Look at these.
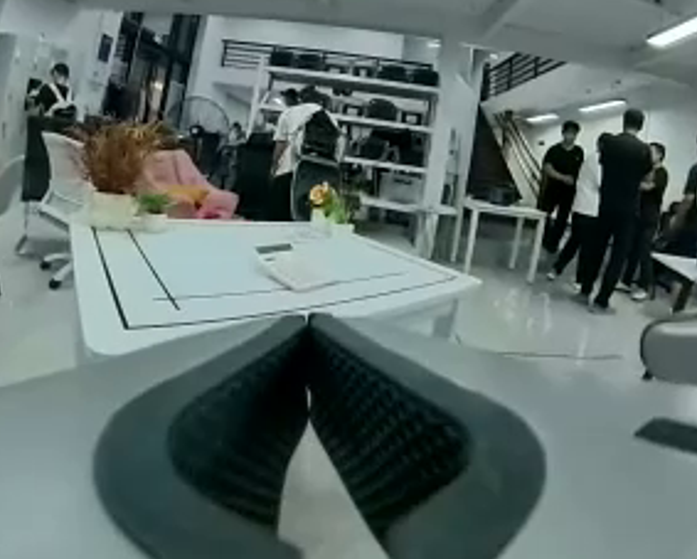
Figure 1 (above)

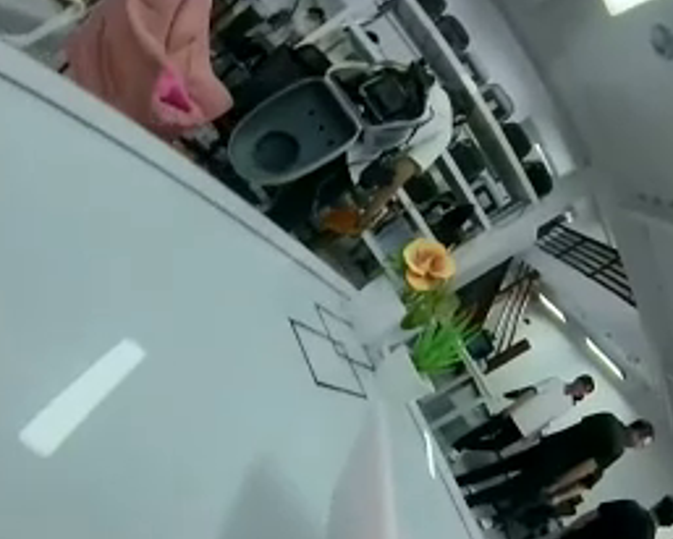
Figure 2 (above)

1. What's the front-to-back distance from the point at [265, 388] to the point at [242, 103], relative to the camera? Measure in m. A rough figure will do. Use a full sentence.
The depth gap between the point at [265, 388] and the farther point at [242, 103] is 2.3 meters.
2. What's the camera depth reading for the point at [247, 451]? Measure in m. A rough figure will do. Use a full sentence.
The distance between the camera and the point at [247, 451] comes out to 0.2 meters.
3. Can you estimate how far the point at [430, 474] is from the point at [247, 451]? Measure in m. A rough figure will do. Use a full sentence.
The actual distance between the point at [247, 451] and the point at [430, 474] is close to 0.3 meters.
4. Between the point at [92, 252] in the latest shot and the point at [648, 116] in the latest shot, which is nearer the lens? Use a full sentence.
The nearer to the camera, of the point at [648, 116] in the latest shot and the point at [92, 252] in the latest shot, is the point at [92, 252] in the latest shot.
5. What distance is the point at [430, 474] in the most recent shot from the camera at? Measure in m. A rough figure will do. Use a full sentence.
The point at [430, 474] in the most recent shot appears at a camera distance of 0.4 meters.
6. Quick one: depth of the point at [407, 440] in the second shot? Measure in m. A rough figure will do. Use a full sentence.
The point at [407, 440] in the second shot is at a depth of 0.4 meters.
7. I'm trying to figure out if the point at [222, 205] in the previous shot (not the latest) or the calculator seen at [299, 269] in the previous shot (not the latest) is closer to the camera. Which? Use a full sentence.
Depth-wise, of the point at [222, 205] in the previous shot (not the latest) and the calculator seen at [299, 269] in the previous shot (not the latest), the nearer is the calculator seen at [299, 269] in the previous shot (not the latest).
